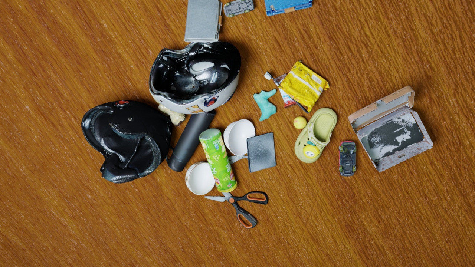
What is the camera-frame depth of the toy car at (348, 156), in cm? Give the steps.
Opposite edges: (347, 140), (347, 176)
Actual size across the view ≈ 11.3 cm
Size in pixels = 176 - 140 = 36 px
Focal length ≈ 340 px
Distance = focal length × actual size / size in pixels = 340 × 11.3 / 36 = 106.7 cm
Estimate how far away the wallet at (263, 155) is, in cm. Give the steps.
Opposite edges: (259, 135), (262, 169)
Actual size across the view ≈ 11.2 cm
Size in pixels = √((262 - 259)² + (169 - 135)²) = 34 px
Distance = focal length × actual size / size in pixels = 340 × 11.2 / 34 = 112.0 cm
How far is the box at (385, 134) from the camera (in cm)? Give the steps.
Opposite edges: (350, 124), (414, 92)
Actual size across the view ≈ 20.8 cm
Size in pixels = √((414 - 350)² + (124 - 92)²) = 72 px
Distance = focal length × actual size / size in pixels = 340 × 20.8 / 72 = 98.2 cm
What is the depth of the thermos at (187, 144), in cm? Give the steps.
Opposite edges: (212, 110), (176, 171)
Actual size across the view ≈ 23.7 cm
Size in pixels = √((212 - 176)² + (171 - 110)²) = 71 px
Distance = focal length × actual size / size in pixels = 340 × 23.7 / 71 = 113.5 cm
